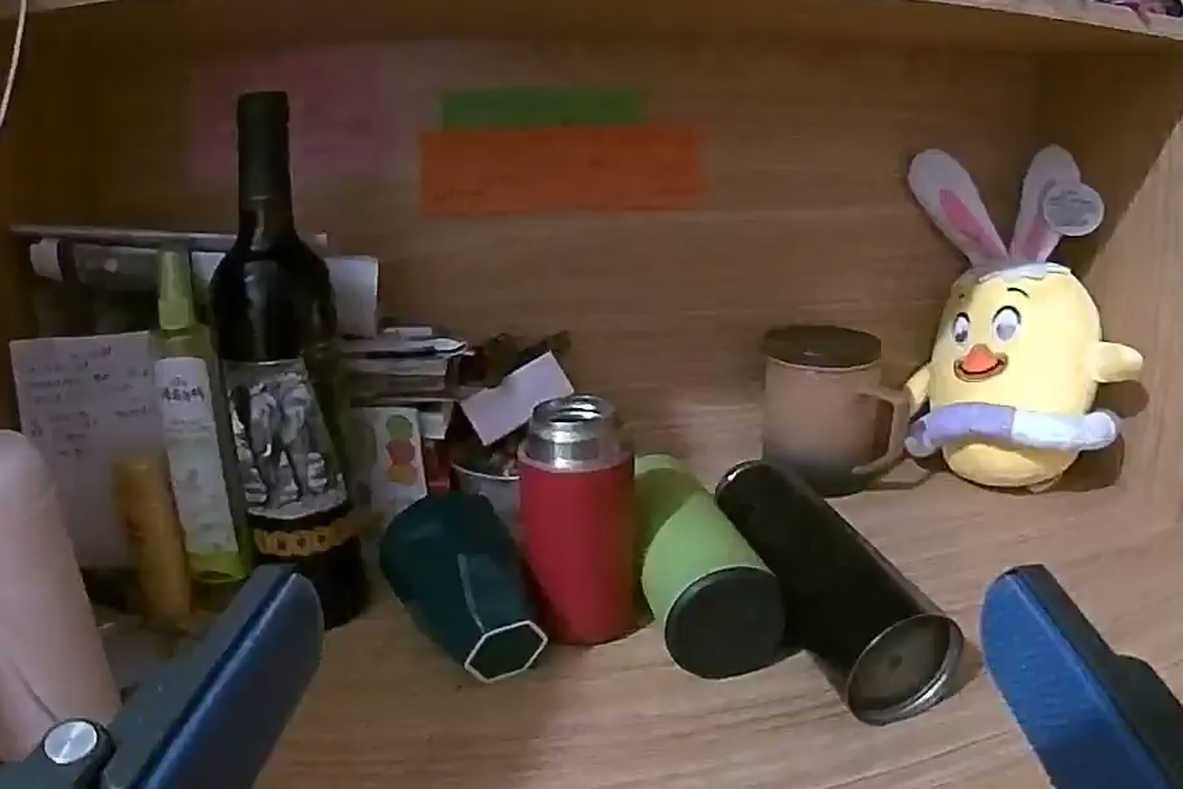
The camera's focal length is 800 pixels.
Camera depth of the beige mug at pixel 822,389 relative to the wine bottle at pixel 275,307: farther.
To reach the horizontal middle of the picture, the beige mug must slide left.
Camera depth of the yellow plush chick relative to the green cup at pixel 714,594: farther.
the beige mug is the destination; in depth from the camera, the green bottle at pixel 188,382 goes farther
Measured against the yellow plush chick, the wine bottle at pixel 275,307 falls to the left in the image.
